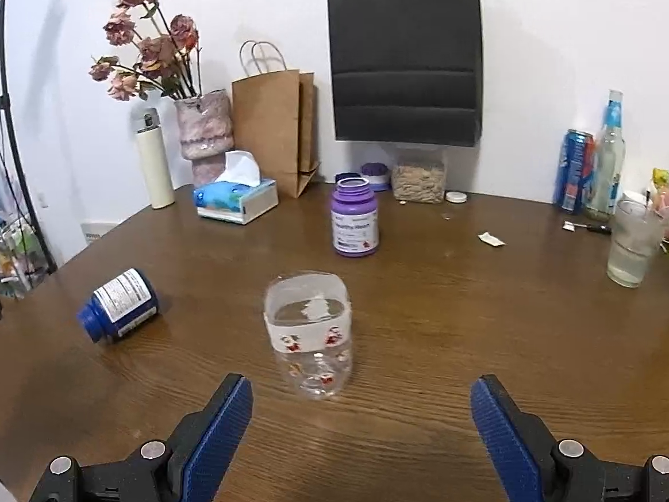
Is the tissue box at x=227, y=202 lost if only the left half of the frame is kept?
No

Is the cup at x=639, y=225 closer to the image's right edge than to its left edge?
Yes

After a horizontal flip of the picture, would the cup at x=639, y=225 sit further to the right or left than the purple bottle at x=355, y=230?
Left

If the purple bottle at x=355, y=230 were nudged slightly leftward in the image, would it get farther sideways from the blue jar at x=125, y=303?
No

